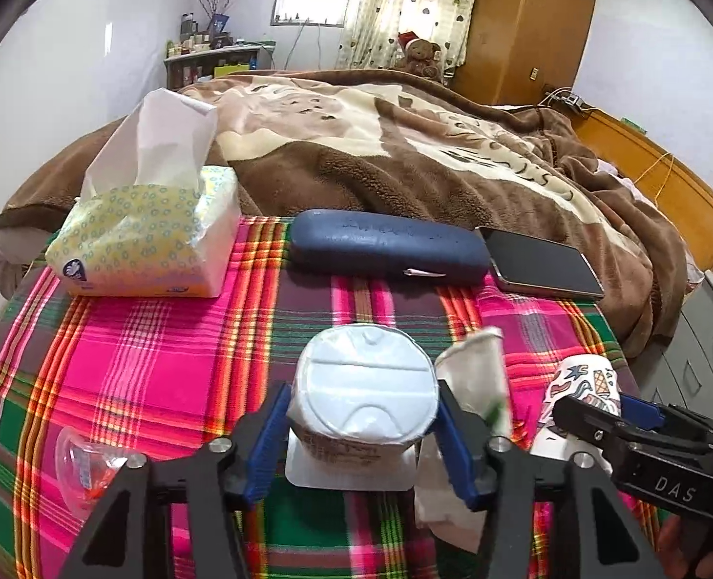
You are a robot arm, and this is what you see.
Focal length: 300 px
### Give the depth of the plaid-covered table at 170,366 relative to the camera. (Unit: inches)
About 5.5 inches.

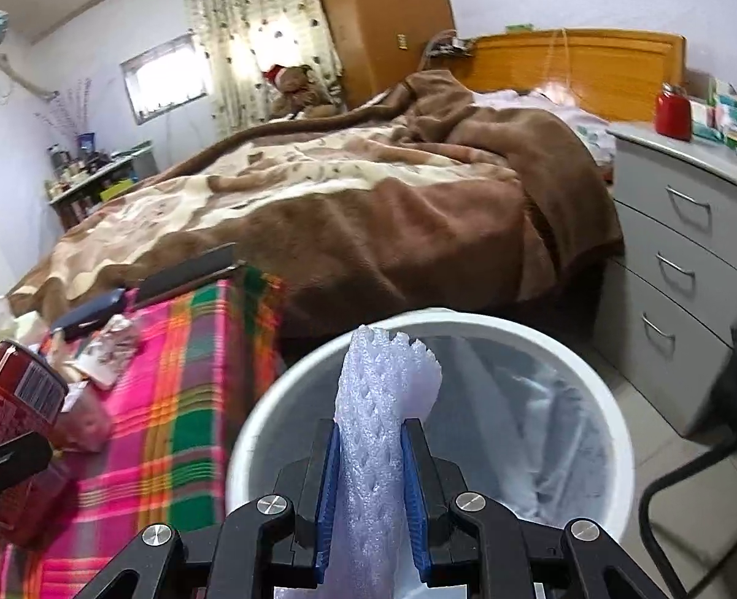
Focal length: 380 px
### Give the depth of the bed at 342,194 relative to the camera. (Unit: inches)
About 27.6 inches.

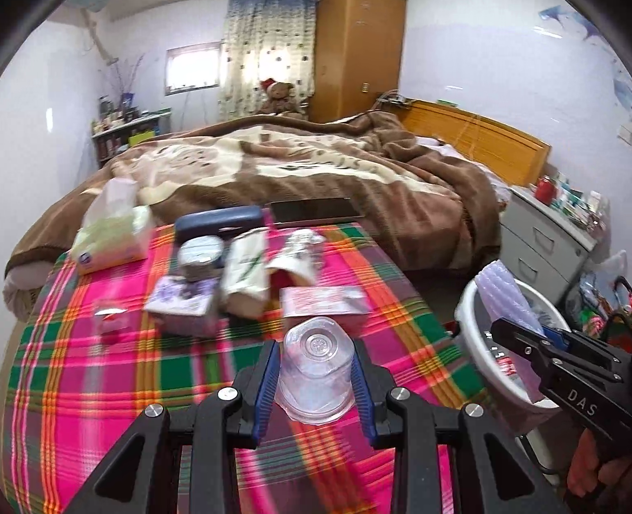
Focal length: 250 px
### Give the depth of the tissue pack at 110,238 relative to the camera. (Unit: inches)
About 10.8 inches.

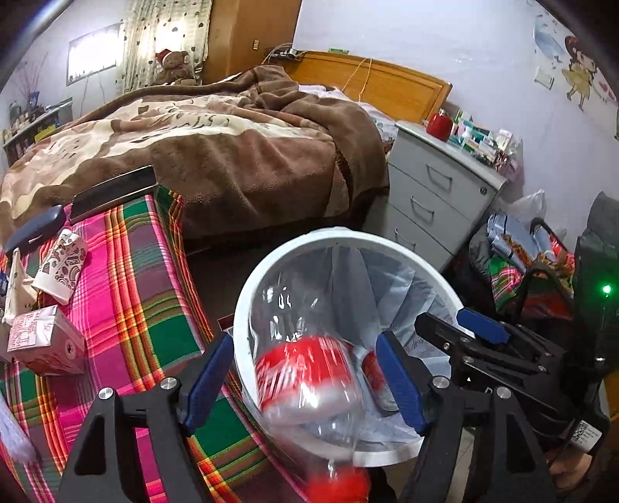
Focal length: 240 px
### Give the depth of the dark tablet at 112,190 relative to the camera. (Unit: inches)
About 10.1 inches.

